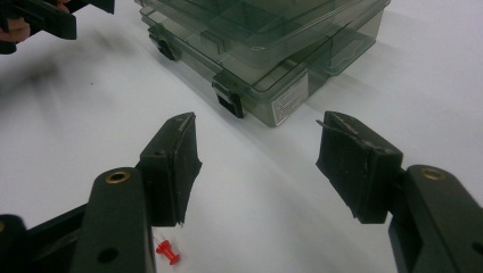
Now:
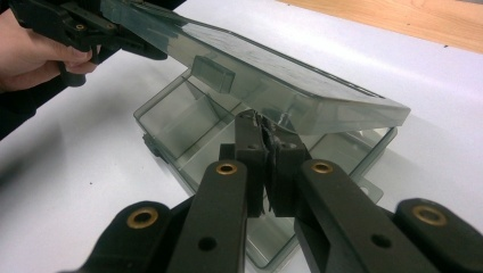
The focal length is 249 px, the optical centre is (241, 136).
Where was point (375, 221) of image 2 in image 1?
on the gripper
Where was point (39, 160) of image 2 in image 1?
[39, 71]
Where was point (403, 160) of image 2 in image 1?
[390, 46]
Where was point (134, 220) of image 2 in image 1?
on the gripper
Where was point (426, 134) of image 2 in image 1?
[411, 28]
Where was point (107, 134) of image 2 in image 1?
[110, 47]
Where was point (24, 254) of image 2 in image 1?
[26, 137]
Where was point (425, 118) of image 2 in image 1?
[411, 17]
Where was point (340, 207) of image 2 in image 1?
on the gripper
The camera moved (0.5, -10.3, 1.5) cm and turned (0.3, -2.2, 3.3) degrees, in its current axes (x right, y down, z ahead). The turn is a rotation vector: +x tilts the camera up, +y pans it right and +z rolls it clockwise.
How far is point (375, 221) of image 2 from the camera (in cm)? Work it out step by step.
Same point in image 1: it moves with the camera, so can't triangulate
Estimated depth ≈ 5.4 cm
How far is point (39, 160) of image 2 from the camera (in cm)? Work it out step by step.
Same point in image 1: (39, 71)
Lens distortion: small
Without the rotation = (39, 71) rotated by (-0.3, 2.2, -3.3) degrees = (51, 85)
Shift in y = 85 − 160 = -75 px
Pixels from centre = 85 − 136 = -51 px
Depth = (focal length × move down − pixels from centre × move ahead) / shift = (249 × (-10.3) − (-51) × 1.5) / (-75) = (-2564.7 − (-76.5)) / (-75) = -2488.2 / (-75) = 33.2 cm
